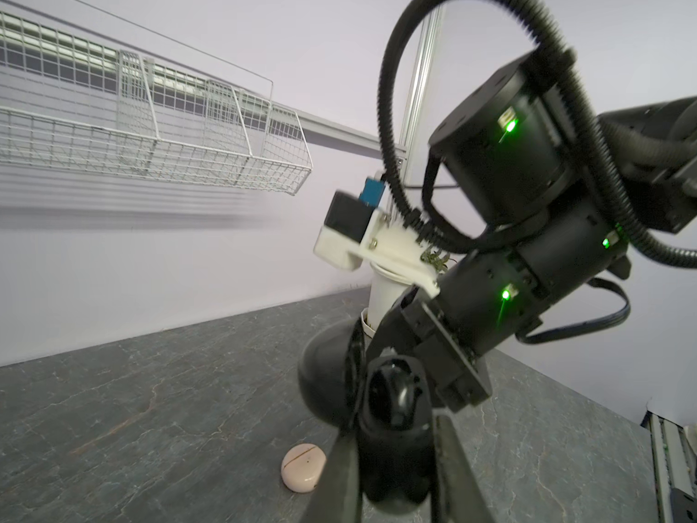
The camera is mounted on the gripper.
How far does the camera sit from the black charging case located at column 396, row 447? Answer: 7.2 cm
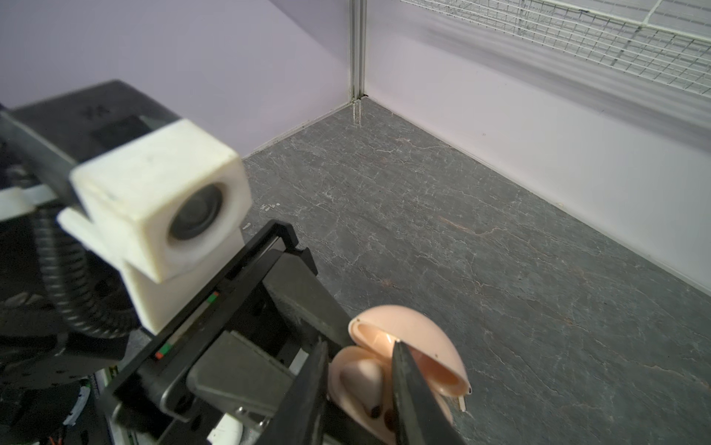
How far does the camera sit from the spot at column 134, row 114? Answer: 6.8 cm
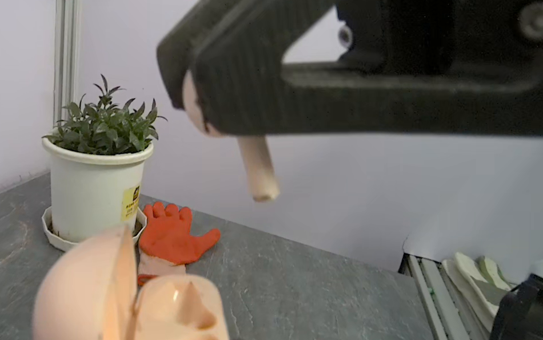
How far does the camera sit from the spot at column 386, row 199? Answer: 75.9 cm
